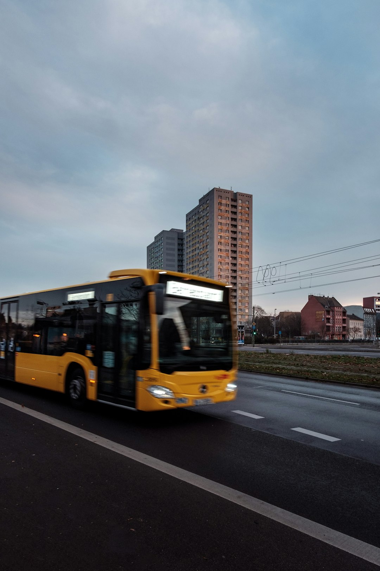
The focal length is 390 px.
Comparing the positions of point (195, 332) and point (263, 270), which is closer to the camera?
point (195, 332)

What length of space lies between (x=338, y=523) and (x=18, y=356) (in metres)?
9.84

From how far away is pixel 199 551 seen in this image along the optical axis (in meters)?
3.09

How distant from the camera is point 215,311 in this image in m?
8.05

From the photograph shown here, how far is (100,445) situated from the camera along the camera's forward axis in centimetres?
594

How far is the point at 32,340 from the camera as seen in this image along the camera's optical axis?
1055 centimetres

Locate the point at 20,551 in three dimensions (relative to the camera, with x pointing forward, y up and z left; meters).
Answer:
(3.06, -2.08, 1.33)

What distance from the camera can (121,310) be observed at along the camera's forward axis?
25.1ft

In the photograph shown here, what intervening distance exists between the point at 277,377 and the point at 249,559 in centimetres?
1376

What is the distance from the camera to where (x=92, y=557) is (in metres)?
2.99

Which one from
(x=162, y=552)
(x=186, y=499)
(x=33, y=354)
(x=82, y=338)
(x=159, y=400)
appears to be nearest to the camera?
(x=162, y=552)

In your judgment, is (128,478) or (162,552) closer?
(162,552)

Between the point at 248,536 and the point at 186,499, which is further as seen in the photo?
the point at 186,499

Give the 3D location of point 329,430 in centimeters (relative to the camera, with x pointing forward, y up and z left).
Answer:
(720, -267, -257)

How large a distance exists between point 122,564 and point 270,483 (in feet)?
7.23

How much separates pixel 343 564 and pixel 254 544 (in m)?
0.68

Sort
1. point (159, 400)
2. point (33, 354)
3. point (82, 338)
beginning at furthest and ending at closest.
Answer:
point (33, 354) → point (82, 338) → point (159, 400)

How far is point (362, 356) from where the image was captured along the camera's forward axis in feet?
97.9

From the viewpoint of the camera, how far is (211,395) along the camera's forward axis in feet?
24.1

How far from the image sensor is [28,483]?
4.41 meters

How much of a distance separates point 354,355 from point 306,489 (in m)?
31.9

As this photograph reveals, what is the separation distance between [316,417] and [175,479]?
184 inches

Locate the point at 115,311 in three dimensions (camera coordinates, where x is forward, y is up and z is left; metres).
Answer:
(7.82, -0.52, 1.49)
